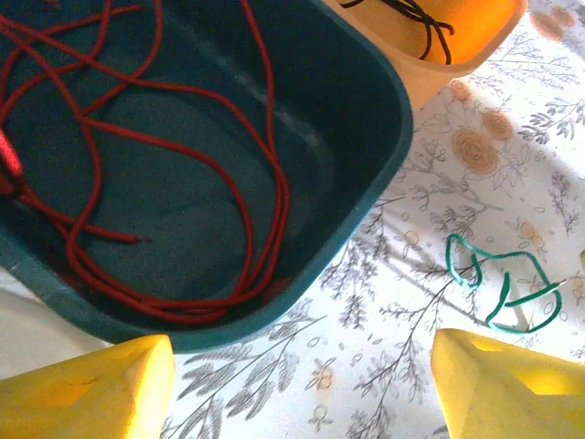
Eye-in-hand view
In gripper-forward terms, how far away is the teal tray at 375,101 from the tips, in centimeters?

11.0

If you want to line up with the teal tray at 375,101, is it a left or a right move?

right

